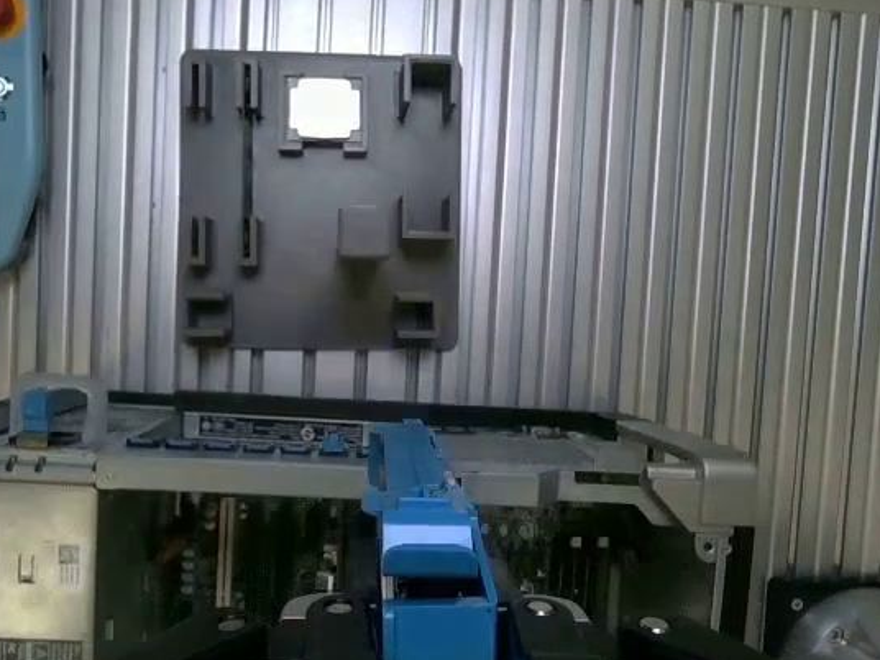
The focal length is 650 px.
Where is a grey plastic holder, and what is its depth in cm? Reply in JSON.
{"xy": [319, 168], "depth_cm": 47.3}
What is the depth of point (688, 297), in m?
0.500
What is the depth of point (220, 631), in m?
0.101
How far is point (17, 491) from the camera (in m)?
0.319
